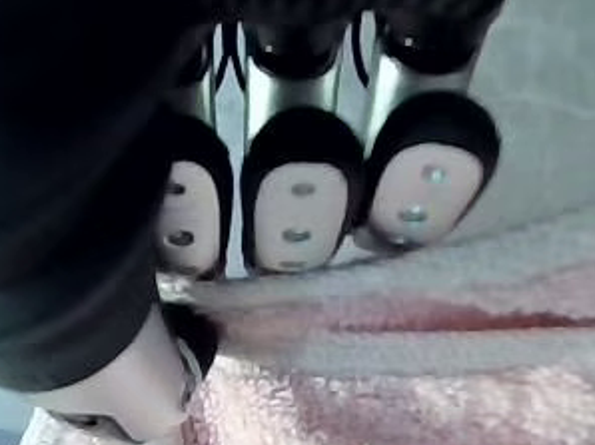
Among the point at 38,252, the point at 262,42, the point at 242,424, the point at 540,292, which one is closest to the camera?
the point at 38,252

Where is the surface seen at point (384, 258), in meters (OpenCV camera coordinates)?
(0.018, 0.008, 0.132)

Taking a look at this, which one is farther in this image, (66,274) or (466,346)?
(466,346)

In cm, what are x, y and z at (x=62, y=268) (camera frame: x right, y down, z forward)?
(-2.5, 0.4, 6.1)

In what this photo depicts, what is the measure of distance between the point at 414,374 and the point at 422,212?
0.04 metres

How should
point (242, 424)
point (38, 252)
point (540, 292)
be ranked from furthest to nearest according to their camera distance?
1. point (540, 292)
2. point (242, 424)
3. point (38, 252)

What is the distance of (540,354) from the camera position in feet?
0.46

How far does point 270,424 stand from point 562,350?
0.218ft

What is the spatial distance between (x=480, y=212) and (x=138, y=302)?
122 mm

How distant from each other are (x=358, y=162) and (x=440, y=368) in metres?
0.06

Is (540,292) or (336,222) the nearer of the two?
(336,222)

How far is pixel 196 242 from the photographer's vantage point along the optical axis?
0.10 meters

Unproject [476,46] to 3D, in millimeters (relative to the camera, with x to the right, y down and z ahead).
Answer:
(25, -25, 101)

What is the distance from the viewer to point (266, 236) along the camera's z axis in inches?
4.11

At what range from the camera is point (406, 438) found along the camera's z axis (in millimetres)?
126

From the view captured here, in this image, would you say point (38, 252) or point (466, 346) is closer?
point (38, 252)

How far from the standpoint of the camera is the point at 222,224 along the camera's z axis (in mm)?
102

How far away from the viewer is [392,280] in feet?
0.43

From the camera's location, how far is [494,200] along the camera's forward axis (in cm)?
17.8

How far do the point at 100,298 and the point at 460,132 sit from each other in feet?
0.20

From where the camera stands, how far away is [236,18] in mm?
70

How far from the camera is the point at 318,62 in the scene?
0.338ft

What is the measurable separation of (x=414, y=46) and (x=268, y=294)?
0.05 metres
